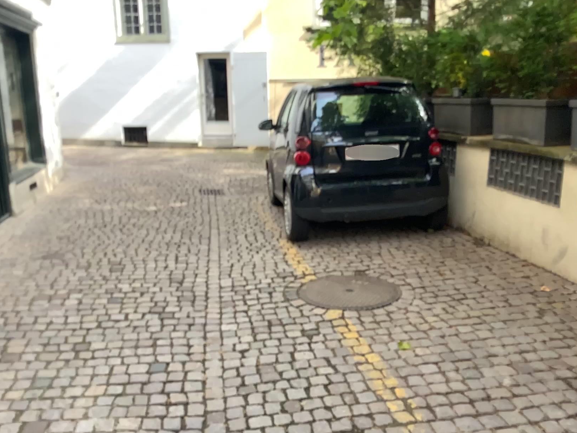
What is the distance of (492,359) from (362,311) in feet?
2.94

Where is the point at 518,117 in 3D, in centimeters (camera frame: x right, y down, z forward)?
(189, -81, 464)

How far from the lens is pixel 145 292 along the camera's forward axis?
389 cm

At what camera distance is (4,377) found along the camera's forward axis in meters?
2.68

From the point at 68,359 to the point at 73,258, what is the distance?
189 centimetres

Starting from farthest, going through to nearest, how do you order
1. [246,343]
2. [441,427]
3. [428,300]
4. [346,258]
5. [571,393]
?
[346,258], [428,300], [246,343], [571,393], [441,427]

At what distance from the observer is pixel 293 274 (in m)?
4.30

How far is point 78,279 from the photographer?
4.11 m

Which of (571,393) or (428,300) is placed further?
(428,300)

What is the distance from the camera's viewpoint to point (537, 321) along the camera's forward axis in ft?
10.8

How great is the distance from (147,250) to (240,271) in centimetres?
104

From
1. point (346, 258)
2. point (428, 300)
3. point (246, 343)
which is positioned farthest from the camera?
point (346, 258)

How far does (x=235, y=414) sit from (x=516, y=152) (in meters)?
3.32

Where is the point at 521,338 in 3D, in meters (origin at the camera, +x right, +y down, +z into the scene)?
(1.29, 0.67, 3.10)

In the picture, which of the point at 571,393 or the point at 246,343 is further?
the point at 246,343

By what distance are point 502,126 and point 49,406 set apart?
162 inches

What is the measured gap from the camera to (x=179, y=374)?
9.12 feet

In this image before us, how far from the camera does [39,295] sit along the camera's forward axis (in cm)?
376

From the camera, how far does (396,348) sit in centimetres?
303

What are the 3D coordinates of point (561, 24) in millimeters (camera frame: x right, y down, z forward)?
(2091, -1467, 4365)

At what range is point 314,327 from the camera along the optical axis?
11.0 feet

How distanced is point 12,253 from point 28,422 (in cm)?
282
